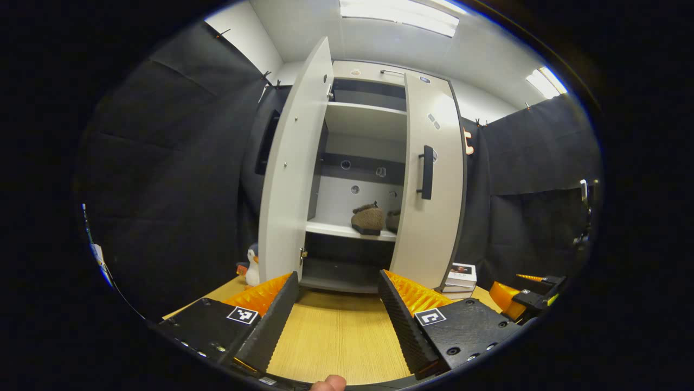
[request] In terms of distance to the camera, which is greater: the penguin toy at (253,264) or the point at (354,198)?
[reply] point at (354,198)
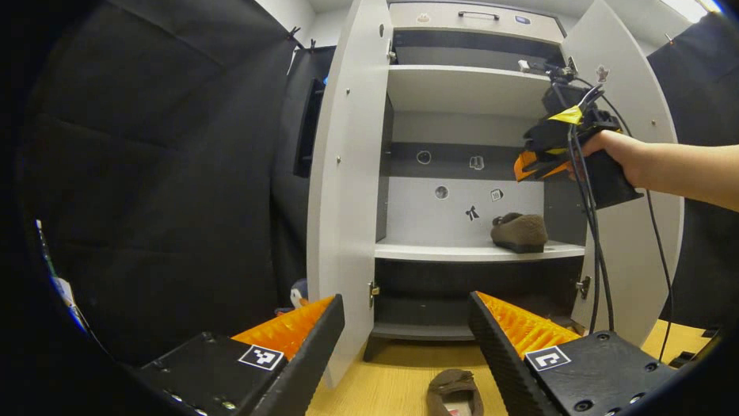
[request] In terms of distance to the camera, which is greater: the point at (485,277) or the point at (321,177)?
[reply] point at (485,277)
